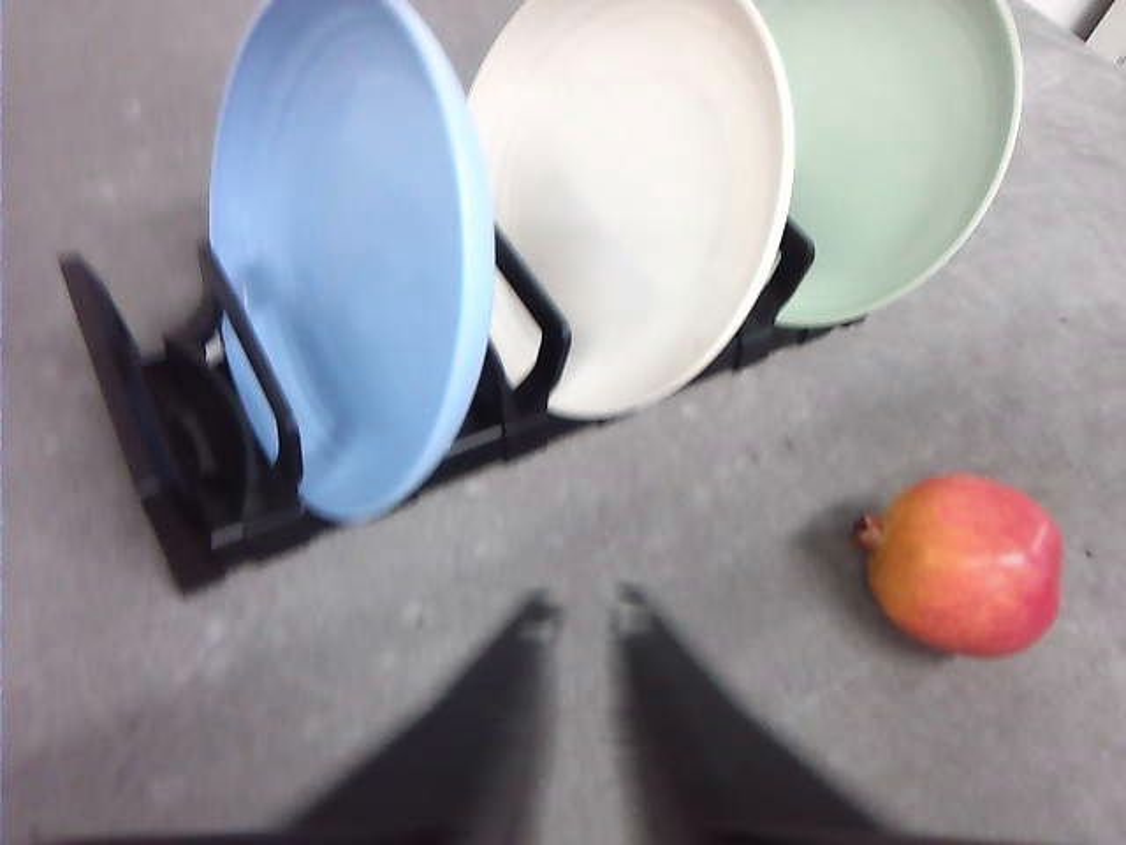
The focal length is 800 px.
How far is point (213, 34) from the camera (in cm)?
55.7
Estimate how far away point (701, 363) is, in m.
0.333
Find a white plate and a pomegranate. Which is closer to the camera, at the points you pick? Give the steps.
White plate: pixel (634, 196), depth ≈ 37.8 cm
Pomegranate: pixel (968, 564), depth ≈ 33.1 cm
Compare the depths: 33.1 < 37.8
Closer to the camera: pomegranate
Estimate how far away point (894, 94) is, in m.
0.427
